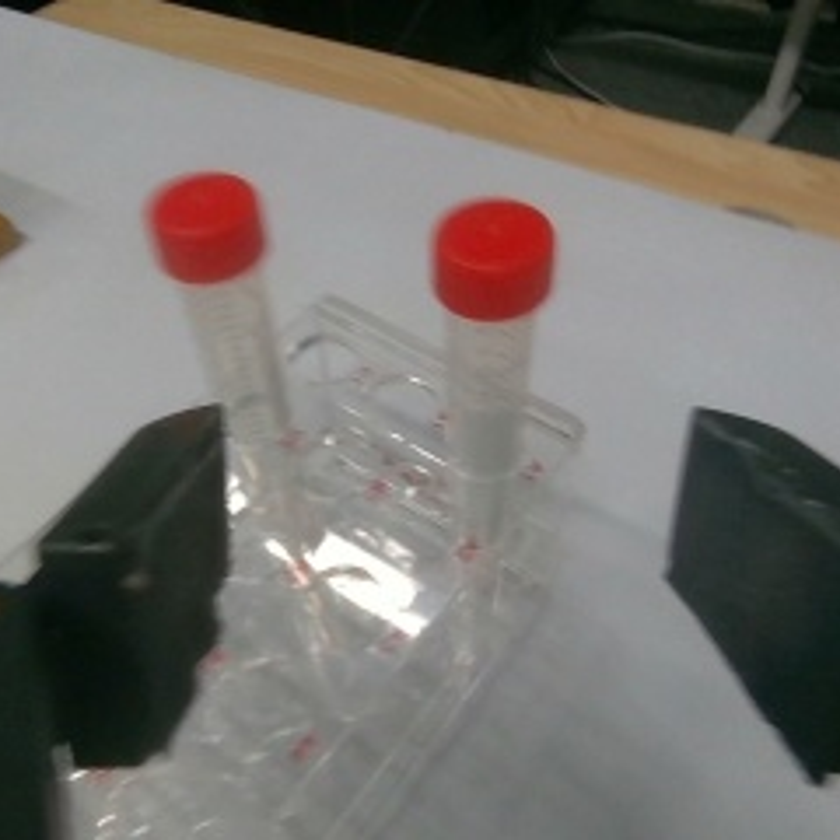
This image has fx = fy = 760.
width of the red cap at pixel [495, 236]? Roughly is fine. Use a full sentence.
The breadth of the red cap at pixel [495, 236] is about 2 cm.

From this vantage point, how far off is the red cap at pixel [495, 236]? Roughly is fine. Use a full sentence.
The red cap at pixel [495, 236] lies at roughly 12 cm from the camera.

